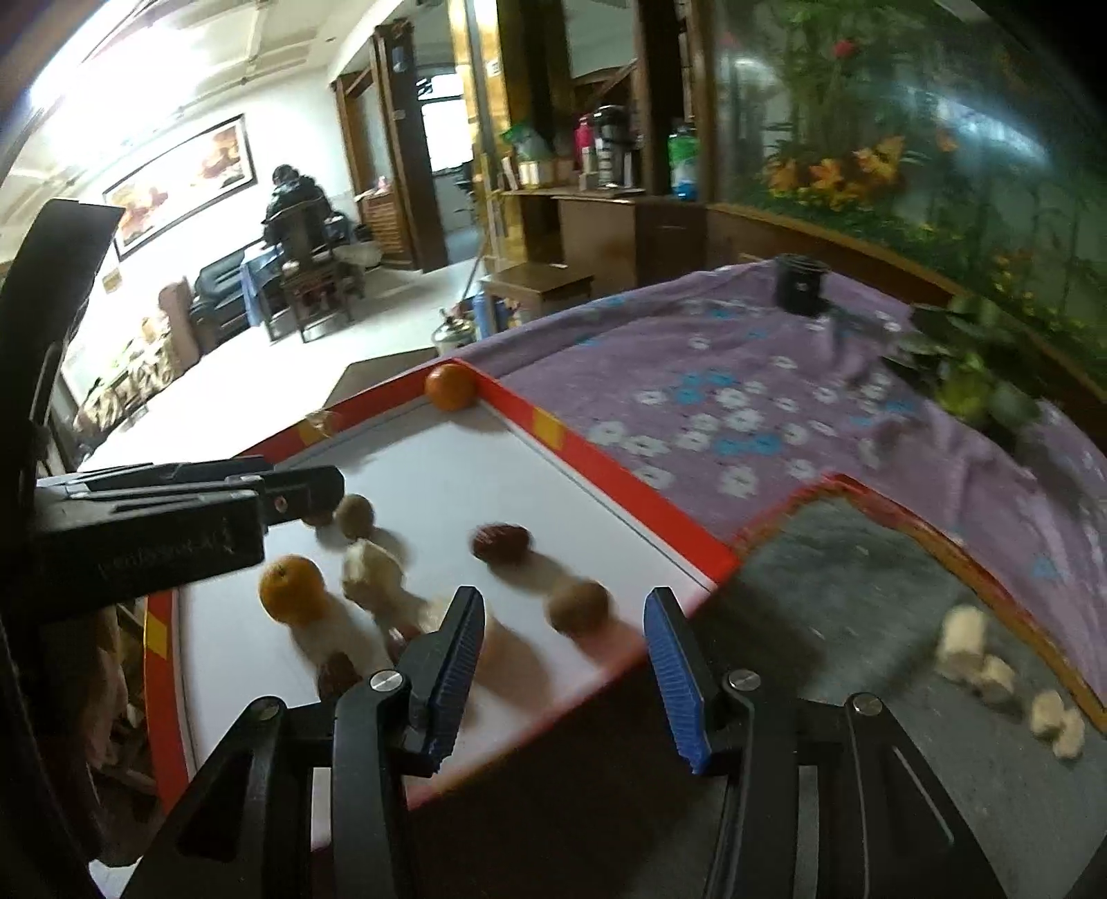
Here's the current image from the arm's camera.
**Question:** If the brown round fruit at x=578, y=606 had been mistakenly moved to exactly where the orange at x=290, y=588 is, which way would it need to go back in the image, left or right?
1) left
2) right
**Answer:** 2

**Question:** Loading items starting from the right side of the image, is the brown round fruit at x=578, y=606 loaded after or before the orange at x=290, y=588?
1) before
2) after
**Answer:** 1

